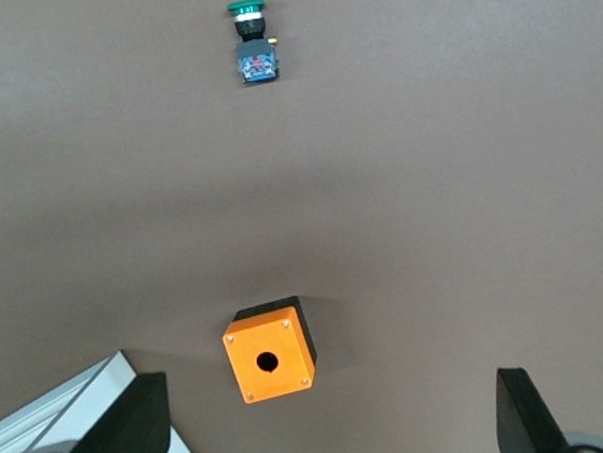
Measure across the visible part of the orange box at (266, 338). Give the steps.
Real size ≈ 9.7 cm
Endpoints: (256, 306), (284, 394)
Apparent size = √((284 − 256)² + (394 − 306)²) = 92 px
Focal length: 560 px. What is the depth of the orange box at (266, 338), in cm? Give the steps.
Distance from the camera = focal length × real size ÷ apparent size = 560 × 9.7 ÷ 92 = 59.0 cm
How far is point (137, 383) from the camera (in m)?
0.148
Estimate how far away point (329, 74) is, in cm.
57.6
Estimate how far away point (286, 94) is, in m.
0.579
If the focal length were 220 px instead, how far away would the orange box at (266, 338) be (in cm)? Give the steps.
Distance from the camera = focal length × real size ÷ apparent size = 220 × 9.7 ÷ 92 = 23.2 cm
